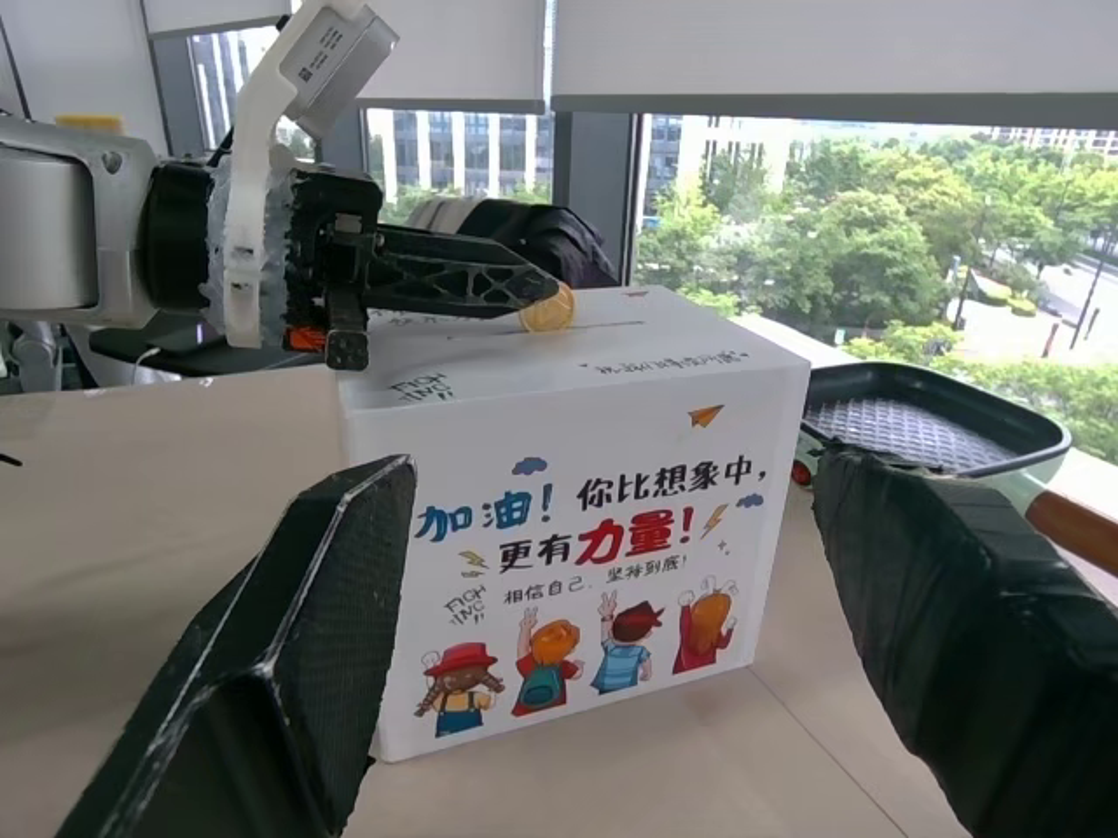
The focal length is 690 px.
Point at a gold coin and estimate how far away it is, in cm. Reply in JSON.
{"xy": [552, 313], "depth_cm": 27.6}
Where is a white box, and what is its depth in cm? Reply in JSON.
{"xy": [603, 461], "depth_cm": 23.4}
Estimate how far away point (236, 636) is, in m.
0.061
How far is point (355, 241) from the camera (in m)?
0.232
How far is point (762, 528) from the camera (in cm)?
26.6
